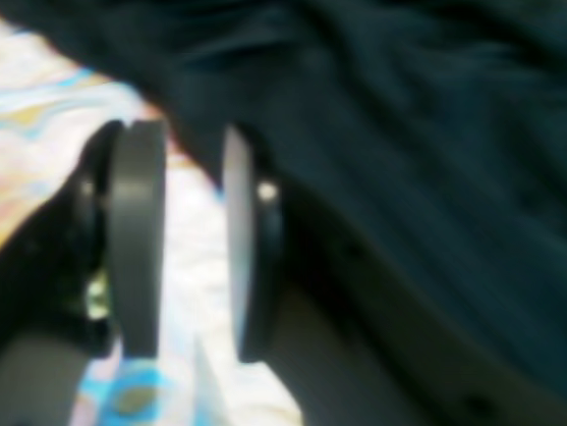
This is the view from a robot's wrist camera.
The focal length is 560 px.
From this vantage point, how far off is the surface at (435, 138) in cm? 24.7 centimeters.
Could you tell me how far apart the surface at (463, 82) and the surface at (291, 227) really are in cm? 20.3 centimeters.
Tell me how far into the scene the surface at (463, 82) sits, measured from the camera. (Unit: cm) 26.7 centimeters.
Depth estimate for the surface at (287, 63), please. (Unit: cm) 25.3 centimeters.
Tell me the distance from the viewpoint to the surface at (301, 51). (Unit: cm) 25.6 centimeters.
